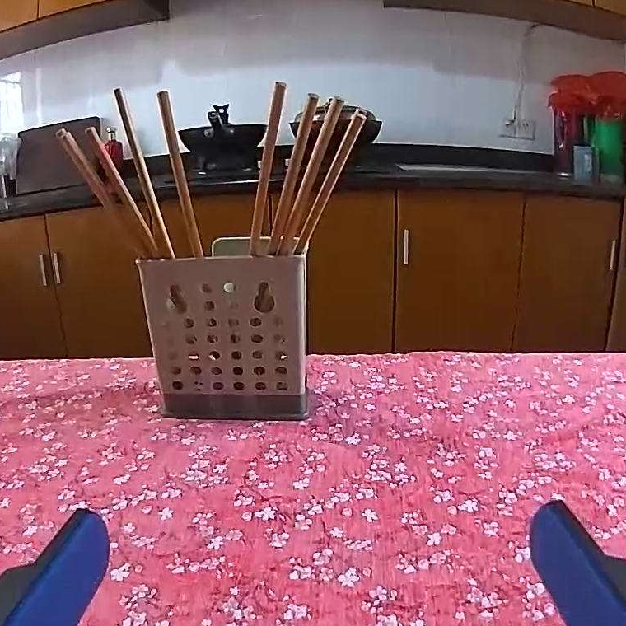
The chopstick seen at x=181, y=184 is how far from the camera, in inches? 13.3 in
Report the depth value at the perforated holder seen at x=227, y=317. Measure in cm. 39.5 cm
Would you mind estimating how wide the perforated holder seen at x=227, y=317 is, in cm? 12.9 cm
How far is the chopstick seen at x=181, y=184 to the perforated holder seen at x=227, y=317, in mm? 111 mm
